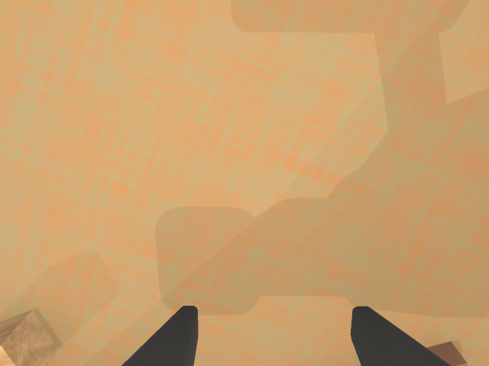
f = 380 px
Gripper pointing at the cube with under 3 cm of offset from its axis? no
Check whether the end effector's approach axis comes within 5 cm of the spot at (x=383, y=36). no
What lateral offset separates the spot at (x=270, y=26) from the gripper's fingertips in centimetres? Just the number. Positive means right. -0.2
How far forward along the gripper's pointing direction does the cube sit relative to the gripper's fingertips in centimetres? Just the number. 0.7
I need the distance between the fingertips and the spot at (x=116, y=32). (Unit: centimetres) Just the number. 9.7
How far does the TCP still need to travel forward to reach the level of the spot at (x=383, y=36) in centimetres? Just the number. 1.2
